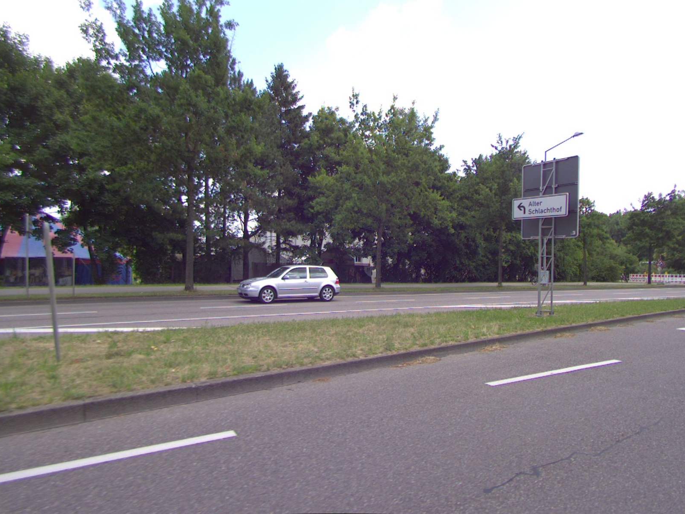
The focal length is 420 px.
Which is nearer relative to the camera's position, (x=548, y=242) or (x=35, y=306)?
(x=35, y=306)

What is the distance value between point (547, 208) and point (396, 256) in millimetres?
26251

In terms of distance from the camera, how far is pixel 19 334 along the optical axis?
630 cm

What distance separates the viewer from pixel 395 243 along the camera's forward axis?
31663 millimetres

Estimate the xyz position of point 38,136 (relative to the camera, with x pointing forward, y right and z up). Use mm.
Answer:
(23344, -16834, 6409)

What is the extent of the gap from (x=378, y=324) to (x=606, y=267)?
169ft

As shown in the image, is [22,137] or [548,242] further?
[548,242]

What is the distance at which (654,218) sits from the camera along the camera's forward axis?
37.6 metres

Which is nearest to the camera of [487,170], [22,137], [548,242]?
[22,137]

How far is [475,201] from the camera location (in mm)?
29787

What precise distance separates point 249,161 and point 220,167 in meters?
2.78

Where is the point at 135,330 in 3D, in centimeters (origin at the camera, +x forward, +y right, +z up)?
(679, -335, -113)

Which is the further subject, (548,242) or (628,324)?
(548,242)

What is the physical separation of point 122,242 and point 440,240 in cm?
2327

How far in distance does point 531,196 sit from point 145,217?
2722cm

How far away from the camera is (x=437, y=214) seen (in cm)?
2830

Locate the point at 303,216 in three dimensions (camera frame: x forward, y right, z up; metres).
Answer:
(33.76, -3.10, 3.07)

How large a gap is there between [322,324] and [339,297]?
8.05 meters

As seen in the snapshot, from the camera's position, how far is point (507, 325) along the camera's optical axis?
8130mm

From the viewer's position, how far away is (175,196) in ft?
83.0

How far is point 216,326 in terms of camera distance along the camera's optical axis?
7.40 metres

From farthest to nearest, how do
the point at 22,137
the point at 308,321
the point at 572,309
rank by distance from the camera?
the point at 22,137 → the point at 572,309 → the point at 308,321

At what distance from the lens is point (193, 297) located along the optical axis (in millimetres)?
15403
